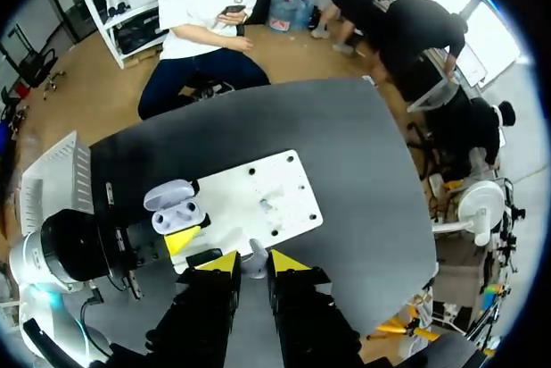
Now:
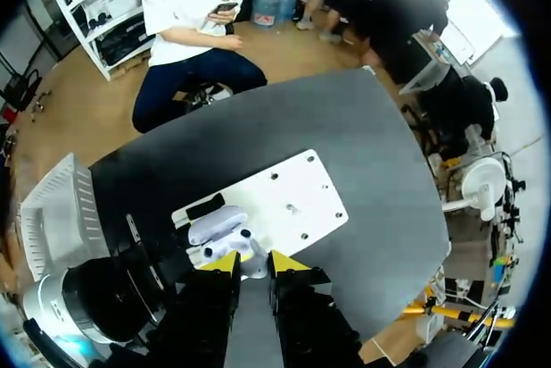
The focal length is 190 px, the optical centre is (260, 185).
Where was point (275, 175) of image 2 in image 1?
[252, 170]
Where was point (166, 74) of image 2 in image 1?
[174, 68]
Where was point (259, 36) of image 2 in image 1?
[272, 40]
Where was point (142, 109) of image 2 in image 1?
[147, 99]
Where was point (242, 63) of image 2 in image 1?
[249, 65]
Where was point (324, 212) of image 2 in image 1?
[298, 212]
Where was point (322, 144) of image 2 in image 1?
[308, 146]
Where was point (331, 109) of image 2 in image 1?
[320, 113]
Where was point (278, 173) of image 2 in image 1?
[255, 169]
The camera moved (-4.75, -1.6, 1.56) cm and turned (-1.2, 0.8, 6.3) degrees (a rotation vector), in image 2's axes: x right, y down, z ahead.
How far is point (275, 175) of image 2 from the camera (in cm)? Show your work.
Match in image 1: (252, 170)
Lens distortion: small
With the camera's turn undone = (252, 170) rotated by (1.2, -0.8, -6.3) degrees = (248, 167)
Parallax in x = 248 - 275 = -27 px
Pixels from centre = 248 - 260 = -12 px
Depth = (focal length * move right - pixels from centre * move ahead) / parallax = (190 * (-4.75) - (-12) * 1.56) / (-27) = (-902.5 - (-18.72)) / (-27) = -883.78 / (-27) = 32.7 cm
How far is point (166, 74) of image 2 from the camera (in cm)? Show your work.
Match in image 1: (174, 68)
Lens distortion: too large to triangulate
Depth ≈ 67.6 cm
